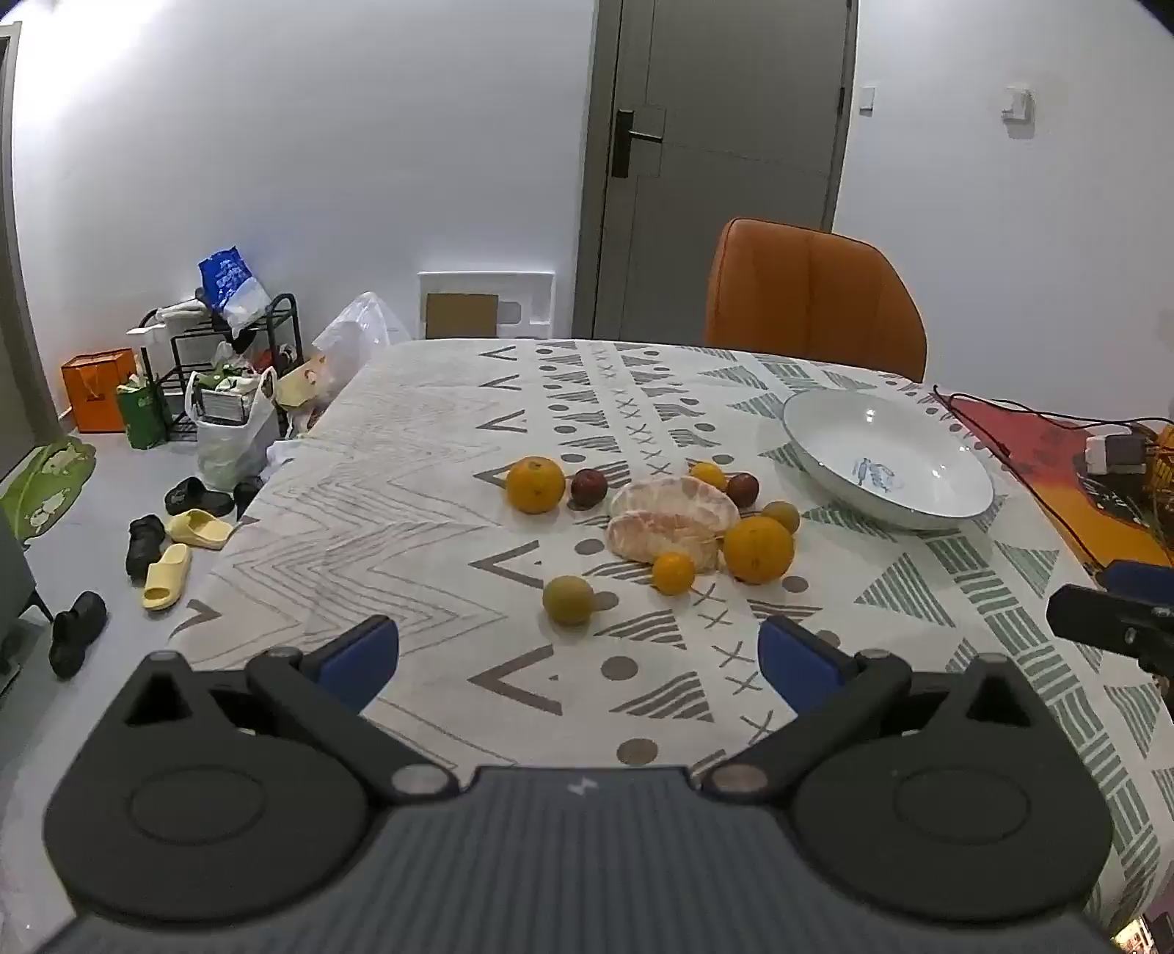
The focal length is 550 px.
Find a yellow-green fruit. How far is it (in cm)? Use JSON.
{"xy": [567, 600], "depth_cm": 28.1}
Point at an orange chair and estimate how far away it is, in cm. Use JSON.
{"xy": [811, 298], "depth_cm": 88.4}
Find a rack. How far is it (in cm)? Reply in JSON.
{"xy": [288, 315], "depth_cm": 163.6}
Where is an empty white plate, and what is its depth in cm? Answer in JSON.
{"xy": [892, 459], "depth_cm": 45.8}
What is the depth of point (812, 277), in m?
0.87
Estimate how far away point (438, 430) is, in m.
0.45
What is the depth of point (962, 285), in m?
1.06
